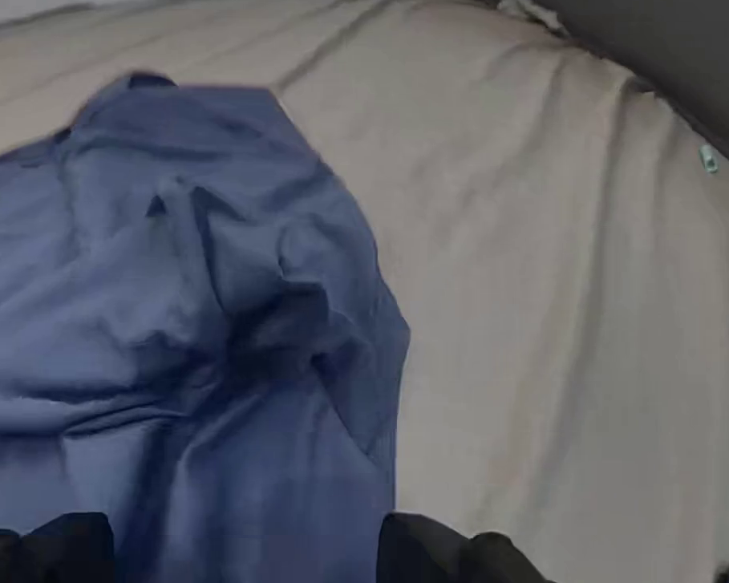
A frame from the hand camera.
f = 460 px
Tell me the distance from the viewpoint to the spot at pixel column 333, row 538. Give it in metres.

about 0.139 metres

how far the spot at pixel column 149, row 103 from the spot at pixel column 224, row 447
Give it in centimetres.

about 27.1 centimetres

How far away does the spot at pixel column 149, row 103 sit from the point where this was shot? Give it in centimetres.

about 30.0 centimetres

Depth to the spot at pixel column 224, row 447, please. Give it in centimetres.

about 15.4 centimetres

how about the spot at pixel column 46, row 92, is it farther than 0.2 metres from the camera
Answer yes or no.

yes

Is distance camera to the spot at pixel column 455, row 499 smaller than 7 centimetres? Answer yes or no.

no

